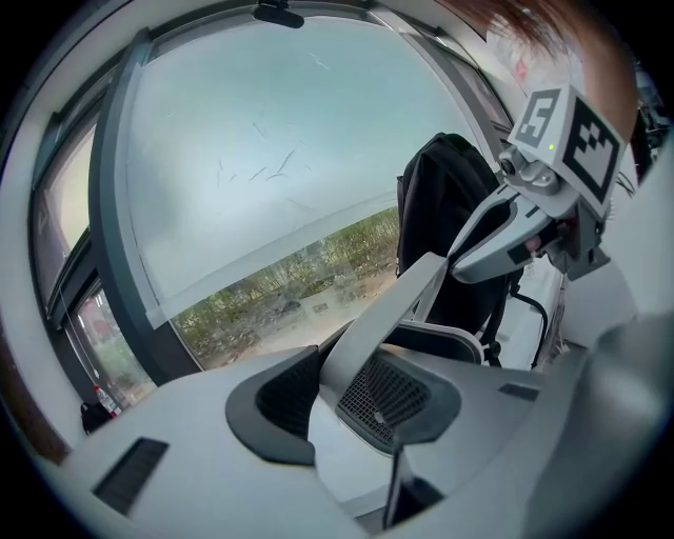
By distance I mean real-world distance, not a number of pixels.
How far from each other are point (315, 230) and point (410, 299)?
34.5 centimetres

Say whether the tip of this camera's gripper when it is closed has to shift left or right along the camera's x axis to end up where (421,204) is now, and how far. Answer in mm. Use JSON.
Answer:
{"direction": "right", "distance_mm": 141}

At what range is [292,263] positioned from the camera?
1.357 feet

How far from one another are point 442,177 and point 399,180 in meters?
0.176

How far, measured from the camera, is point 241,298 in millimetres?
385

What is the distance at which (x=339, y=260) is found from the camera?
1.487 feet

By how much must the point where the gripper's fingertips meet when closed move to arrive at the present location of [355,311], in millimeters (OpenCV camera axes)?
(42, 82, 377)

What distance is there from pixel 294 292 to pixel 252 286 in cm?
11.4

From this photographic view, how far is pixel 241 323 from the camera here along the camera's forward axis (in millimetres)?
391

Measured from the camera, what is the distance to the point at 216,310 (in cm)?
36.5

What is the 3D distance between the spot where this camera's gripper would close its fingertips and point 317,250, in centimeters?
34.2

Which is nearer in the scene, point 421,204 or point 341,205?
point 421,204

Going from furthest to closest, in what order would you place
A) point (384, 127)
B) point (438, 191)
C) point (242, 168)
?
point (384, 127) > point (242, 168) > point (438, 191)

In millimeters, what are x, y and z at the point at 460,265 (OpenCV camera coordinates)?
(114, -2, 129)

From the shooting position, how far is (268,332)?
415mm

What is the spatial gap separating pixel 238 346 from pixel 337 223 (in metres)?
0.456

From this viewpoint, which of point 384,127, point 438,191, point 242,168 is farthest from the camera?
point 384,127

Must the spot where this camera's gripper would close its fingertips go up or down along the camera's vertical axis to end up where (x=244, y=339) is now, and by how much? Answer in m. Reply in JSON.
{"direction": "down", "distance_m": 0.154}

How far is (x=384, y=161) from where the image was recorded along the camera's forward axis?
443 millimetres

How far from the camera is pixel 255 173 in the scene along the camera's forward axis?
348mm

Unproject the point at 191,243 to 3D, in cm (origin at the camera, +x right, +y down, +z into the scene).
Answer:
(-38.1, -6.2, 32.1)

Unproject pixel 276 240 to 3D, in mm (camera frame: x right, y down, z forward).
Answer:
(-158, -69, 382)

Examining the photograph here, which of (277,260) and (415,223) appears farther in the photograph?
(277,260)

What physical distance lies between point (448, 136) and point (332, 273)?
0.423m

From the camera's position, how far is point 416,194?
0.253 meters

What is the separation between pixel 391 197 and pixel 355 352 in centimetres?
48.6

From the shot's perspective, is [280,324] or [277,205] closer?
[277,205]
